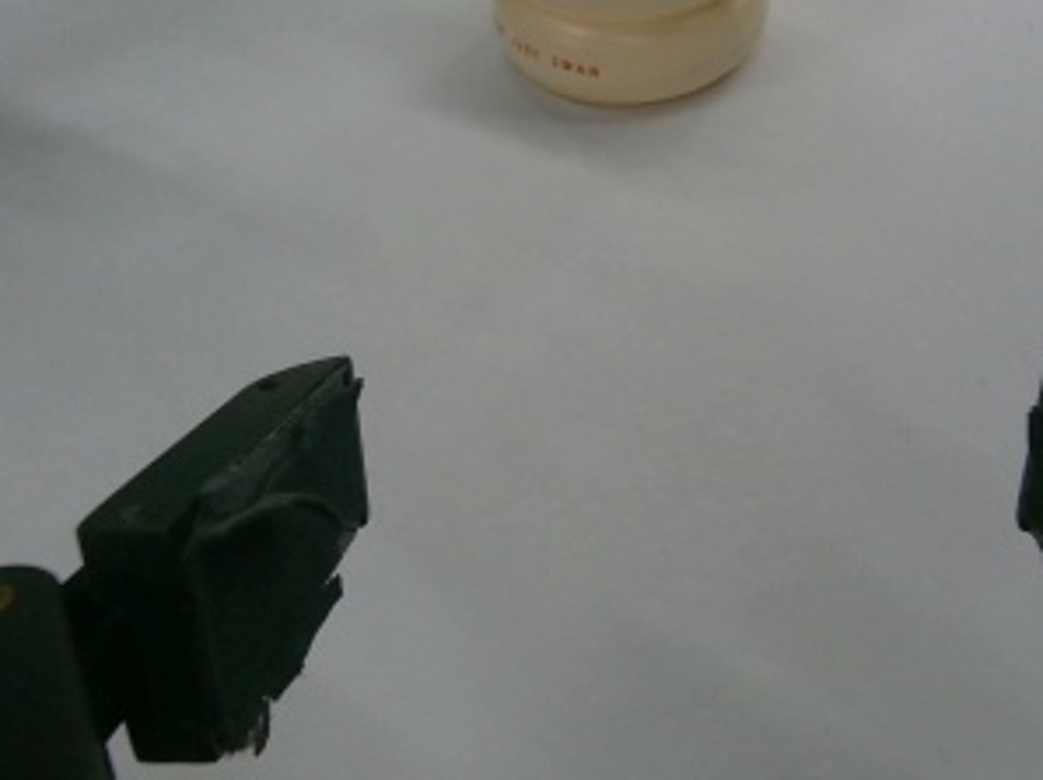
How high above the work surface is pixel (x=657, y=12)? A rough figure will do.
Its height is 38 mm.
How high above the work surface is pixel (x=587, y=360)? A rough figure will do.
Its height is 0 mm.
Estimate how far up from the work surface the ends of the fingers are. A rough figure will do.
I'd estimate 76 mm.
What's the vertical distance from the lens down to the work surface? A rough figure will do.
It's 173 mm up.
